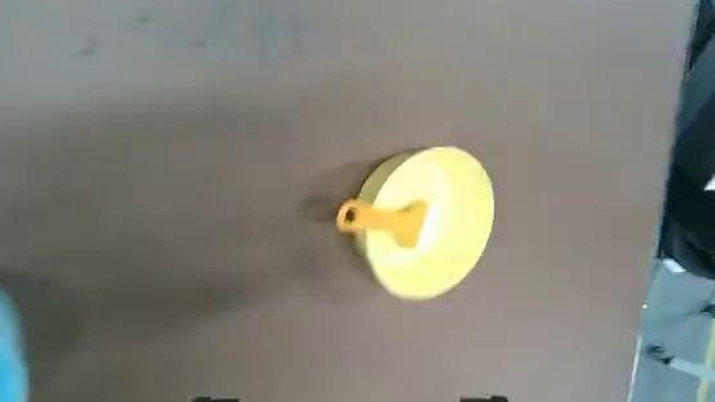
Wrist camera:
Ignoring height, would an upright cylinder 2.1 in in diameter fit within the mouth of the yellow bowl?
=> Yes.
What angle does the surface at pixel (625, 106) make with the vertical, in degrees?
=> 90
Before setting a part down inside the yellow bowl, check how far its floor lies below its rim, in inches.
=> 1.7
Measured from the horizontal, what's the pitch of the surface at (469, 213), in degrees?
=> 72
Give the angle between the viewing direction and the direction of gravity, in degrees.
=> 31
